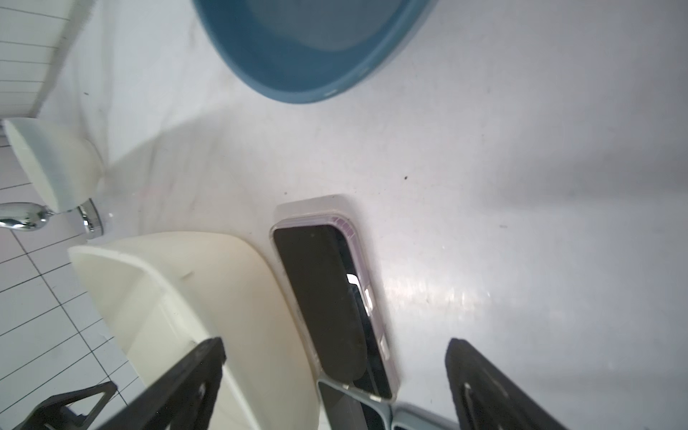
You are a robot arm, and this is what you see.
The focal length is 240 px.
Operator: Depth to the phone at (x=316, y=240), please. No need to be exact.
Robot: 17 cm
